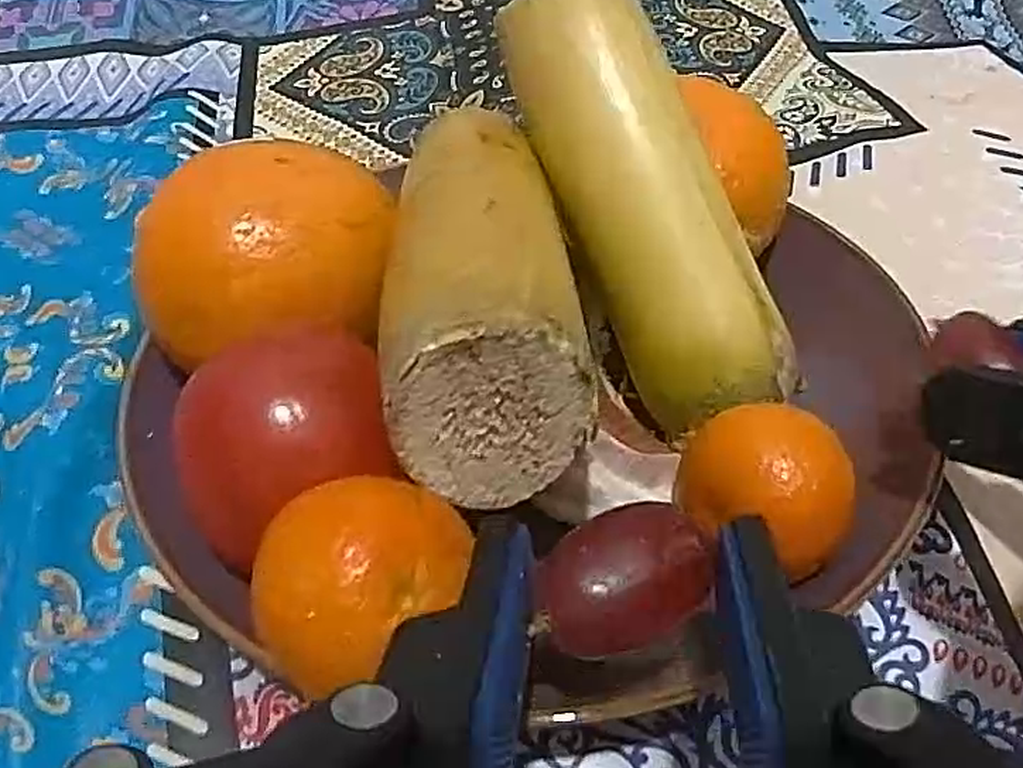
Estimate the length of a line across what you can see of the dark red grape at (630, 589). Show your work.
Actual size ≈ 2.0 cm
Endpoints: (609, 509), (646, 647)
Size in the image = √((646 − 609)² + (647 − 509)²) = 143 px
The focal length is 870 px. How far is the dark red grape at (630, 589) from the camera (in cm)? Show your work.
Depth = focal length × actual size ÷ size in the image = 870 × 2.0 ÷ 143 = 12.2 cm
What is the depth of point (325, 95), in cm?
29.8
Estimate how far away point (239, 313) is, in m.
0.164
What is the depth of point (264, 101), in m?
0.291
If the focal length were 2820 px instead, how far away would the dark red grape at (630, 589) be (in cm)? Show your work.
Depth = focal length × actual size ÷ size in the image = 2820 × 2.0 ÷ 143 = 39.4 cm
